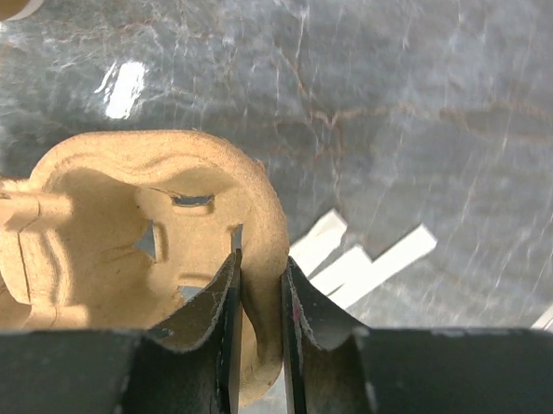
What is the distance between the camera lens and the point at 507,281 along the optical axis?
0.703 feet

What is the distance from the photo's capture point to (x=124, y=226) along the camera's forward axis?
16.4 centimetres

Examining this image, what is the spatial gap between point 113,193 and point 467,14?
0.184 metres

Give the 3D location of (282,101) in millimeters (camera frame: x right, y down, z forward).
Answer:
(3, -56, 193)

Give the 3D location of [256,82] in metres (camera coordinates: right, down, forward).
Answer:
(-0.010, -0.065, 0.191)

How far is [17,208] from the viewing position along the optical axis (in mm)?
139

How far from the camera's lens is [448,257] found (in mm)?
213

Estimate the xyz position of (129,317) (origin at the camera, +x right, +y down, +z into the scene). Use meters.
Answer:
(-0.067, 0.050, 0.162)

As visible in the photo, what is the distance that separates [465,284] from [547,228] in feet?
0.173

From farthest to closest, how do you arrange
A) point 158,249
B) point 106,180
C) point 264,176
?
point 158,249
point 106,180
point 264,176

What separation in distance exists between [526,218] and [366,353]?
206 millimetres

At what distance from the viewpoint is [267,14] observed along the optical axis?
0.181m

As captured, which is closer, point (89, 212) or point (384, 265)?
point (89, 212)

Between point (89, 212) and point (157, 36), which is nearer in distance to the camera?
point (89, 212)

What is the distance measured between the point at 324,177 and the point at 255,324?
0.336 ft

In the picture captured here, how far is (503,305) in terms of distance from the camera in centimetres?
21.9

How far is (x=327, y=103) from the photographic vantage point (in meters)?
0.192

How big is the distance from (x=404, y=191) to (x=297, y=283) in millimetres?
116

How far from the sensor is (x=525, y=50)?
178 mm

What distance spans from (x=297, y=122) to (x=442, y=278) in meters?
0.125

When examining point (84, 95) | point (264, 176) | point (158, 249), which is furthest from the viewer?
point (84, 95)

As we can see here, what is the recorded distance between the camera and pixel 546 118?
18.6cm

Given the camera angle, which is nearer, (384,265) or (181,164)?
(181,164)
